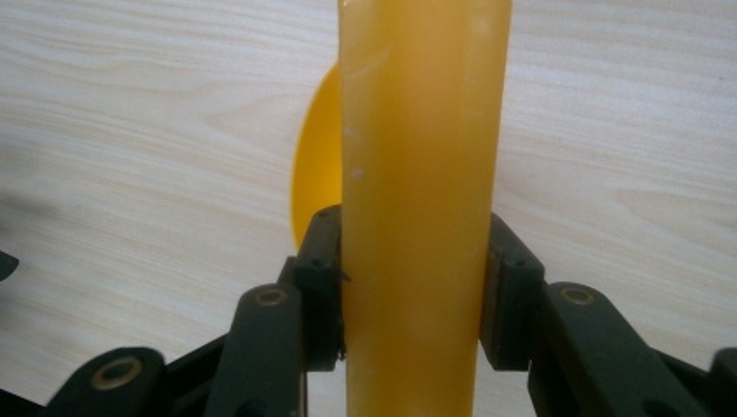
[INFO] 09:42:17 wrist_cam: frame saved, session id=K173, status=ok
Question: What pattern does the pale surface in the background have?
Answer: Light wood grain

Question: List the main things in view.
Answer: Yellow-orange bar, curved yellow object, black gripper, pale wood-look surface

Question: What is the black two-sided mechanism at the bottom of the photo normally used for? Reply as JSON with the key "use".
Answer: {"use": "gripping and holding objects"}

Question: Is the spot at <609, 186> out past 20 inches from the camera?
Answer: nope

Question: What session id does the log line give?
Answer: The session id in the log line is K173.

